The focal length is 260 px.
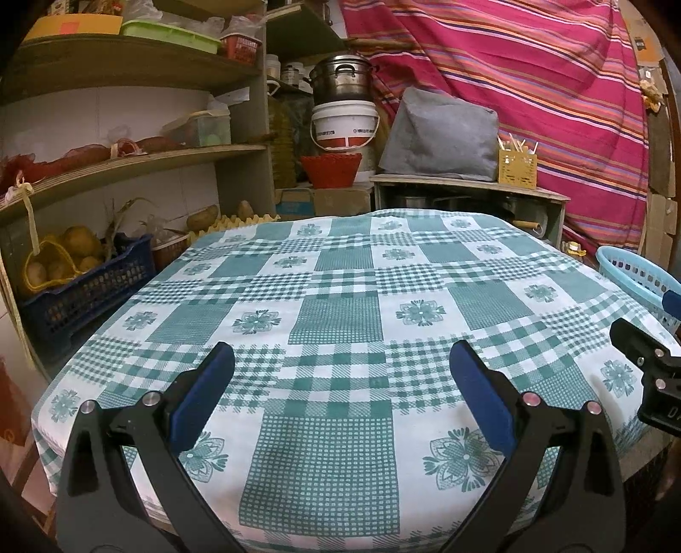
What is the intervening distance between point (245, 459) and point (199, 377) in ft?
0.251

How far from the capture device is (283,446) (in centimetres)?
12.5

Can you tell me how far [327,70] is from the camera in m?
0.890

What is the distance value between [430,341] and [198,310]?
9.69 inches

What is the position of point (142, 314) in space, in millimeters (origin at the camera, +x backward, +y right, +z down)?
(-260, -250, 55)

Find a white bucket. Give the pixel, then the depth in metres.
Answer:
(345, 123), 0.988 metres

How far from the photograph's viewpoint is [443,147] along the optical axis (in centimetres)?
86.5

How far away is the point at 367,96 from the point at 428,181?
1.715ft

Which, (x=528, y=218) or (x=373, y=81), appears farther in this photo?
(x=373, y=81)

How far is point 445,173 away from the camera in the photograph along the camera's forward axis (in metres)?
0.912

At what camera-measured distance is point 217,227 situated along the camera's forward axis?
2.736 ft

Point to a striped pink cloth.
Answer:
(532, 85)

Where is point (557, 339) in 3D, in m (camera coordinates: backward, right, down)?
(-0.170, 0.195, 0.062)

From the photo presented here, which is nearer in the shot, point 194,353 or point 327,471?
point 327,471

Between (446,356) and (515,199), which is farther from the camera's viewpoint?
(515,199)

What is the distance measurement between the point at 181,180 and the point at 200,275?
2.067 ft

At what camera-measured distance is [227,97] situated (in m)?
0.762

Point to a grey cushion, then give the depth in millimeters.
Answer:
[439, 136], 852 millimeters

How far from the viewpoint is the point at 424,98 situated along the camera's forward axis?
33.31 inches

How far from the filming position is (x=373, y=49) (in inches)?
39.54
